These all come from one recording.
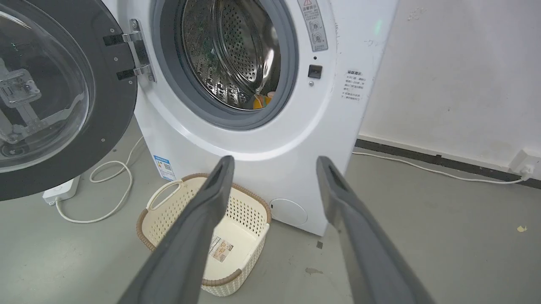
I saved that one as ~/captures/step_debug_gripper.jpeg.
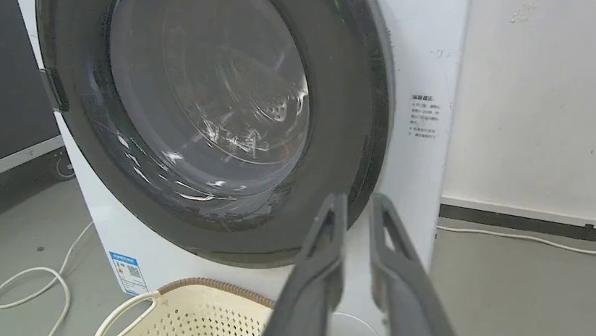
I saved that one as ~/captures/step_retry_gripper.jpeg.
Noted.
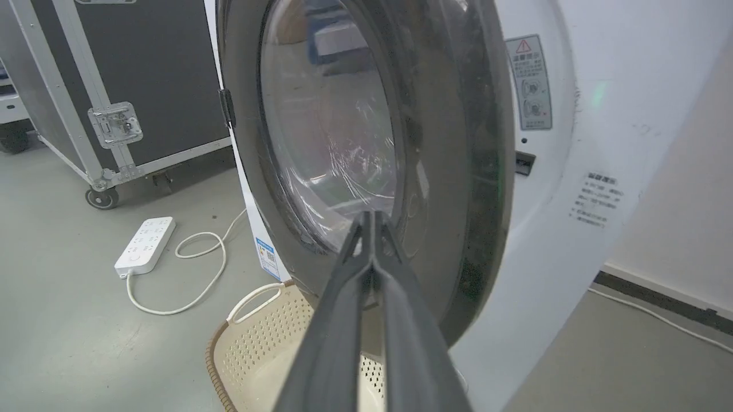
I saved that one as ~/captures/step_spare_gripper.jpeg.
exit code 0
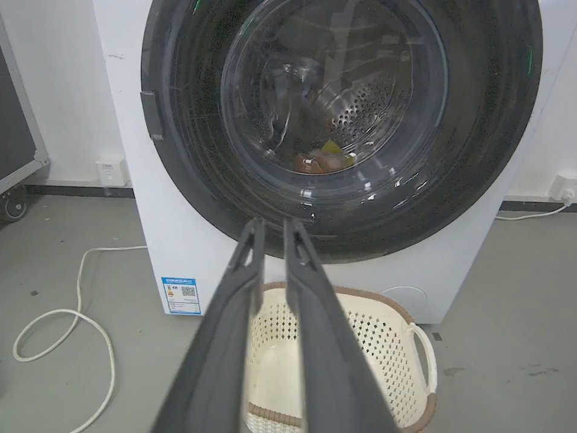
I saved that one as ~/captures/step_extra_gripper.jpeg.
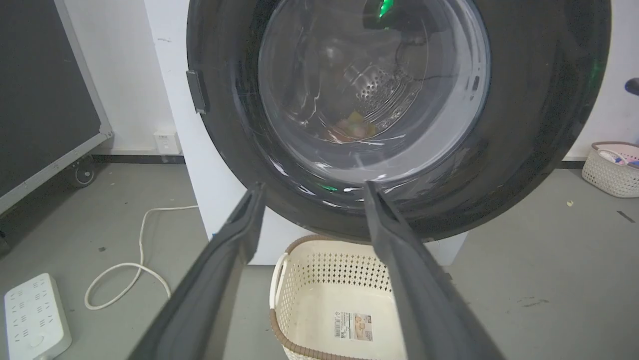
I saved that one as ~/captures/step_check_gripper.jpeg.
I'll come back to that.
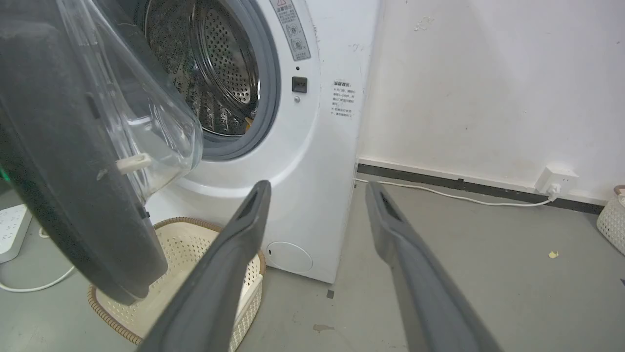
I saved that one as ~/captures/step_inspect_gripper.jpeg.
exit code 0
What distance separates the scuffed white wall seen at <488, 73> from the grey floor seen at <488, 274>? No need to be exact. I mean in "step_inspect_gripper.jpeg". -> Approx. 59 centimeters
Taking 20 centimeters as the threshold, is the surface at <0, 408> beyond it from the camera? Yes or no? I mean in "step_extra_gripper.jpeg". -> Yes
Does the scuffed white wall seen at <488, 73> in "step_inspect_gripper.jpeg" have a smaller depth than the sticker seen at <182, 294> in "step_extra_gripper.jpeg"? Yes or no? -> No
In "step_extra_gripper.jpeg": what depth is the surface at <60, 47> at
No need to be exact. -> Approx. 84 centimeters
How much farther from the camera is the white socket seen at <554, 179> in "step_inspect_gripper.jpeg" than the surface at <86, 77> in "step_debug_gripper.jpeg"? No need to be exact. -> 42 centimeters
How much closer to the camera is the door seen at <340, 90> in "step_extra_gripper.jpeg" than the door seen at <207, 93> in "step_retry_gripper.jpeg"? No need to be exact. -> 10 centimeters
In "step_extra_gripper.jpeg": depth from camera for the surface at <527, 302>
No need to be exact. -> Approx. 76 centimeters
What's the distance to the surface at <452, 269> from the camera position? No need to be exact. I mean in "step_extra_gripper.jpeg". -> Approx. 56 centimeters
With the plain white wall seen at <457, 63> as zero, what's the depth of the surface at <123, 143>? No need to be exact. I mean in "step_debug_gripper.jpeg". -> Approx. 33 centimeters
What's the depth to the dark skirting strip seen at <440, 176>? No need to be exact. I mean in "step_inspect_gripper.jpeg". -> Approx. 91 centimeters
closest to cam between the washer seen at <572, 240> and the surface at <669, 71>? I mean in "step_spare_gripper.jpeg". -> The surface at <669, 71>
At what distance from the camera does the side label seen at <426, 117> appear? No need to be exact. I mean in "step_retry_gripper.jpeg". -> Approx. 36 centimeters
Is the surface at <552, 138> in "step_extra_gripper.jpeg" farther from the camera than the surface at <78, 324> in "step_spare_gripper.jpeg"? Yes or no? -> Yes
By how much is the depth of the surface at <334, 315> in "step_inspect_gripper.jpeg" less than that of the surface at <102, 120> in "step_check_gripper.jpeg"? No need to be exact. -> 42 centimeters
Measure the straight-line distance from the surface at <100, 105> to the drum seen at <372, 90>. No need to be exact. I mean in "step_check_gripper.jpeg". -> Approx. 112 centimeters
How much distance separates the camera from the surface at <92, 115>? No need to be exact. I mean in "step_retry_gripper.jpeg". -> Approx. 54 centimeters
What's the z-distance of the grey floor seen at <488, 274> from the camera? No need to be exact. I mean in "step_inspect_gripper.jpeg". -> Approx. 64 centimeters
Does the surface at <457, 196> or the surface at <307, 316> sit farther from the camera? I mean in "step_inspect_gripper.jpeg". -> The surface at <457, 196>
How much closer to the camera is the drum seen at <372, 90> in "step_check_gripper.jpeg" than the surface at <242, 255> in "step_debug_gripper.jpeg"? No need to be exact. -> 15 centimeters
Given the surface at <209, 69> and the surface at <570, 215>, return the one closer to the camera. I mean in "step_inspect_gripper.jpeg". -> The surface at <209, 69>
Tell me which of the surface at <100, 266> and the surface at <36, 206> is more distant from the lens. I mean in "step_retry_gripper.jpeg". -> The surface at <36, 206>
